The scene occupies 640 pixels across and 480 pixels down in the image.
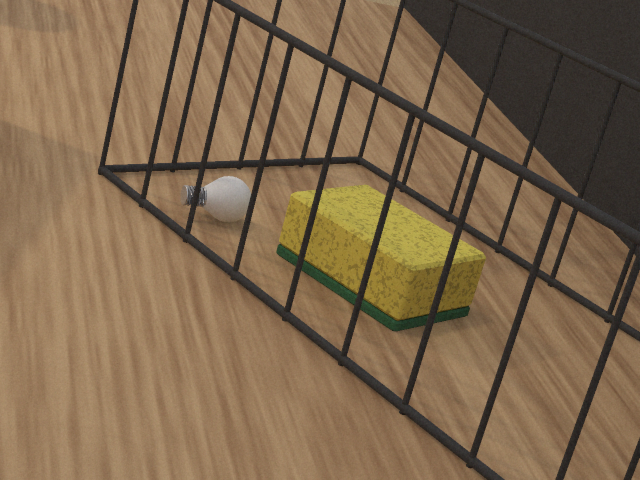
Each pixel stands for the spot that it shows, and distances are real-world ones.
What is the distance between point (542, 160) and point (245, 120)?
242 mm

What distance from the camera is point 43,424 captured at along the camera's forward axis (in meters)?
0.580

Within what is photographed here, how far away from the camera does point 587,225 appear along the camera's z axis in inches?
38.68

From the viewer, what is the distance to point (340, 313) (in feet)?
2.459

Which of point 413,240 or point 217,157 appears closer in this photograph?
point 413,240

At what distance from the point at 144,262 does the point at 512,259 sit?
0.811ft

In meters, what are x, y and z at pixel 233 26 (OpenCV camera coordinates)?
(-0.045, -0.110, 0.739)

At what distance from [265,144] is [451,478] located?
0.666 feet

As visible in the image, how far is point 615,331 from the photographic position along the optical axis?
568 mm

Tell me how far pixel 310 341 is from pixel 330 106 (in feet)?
1.348

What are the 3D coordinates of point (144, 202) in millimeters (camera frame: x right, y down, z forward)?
(-99, -21, 810)

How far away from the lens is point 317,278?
0.779 meters

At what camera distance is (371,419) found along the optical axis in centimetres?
65.2

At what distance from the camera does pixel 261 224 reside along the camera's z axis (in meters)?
0.836

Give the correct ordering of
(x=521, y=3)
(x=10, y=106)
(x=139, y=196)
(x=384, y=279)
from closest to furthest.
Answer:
(x=384, y=279) < (x=139, y=196) < (x=10, y=106) < (x=521, y=3)

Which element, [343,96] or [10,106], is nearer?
[343,96]

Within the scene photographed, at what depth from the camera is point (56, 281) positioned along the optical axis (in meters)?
0.701
